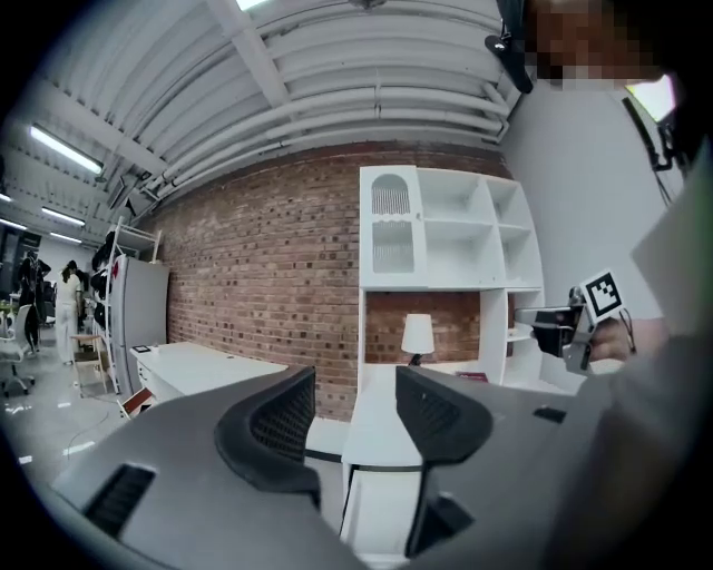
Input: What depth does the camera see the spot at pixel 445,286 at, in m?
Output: 0.706
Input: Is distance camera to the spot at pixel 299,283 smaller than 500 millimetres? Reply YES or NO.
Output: NO
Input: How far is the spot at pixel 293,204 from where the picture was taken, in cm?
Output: 121.1
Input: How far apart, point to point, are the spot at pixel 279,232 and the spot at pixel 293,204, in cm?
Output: 25.2
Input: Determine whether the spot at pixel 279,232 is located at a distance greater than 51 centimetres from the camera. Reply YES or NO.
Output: YES
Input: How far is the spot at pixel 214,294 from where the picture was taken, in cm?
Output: 123.1
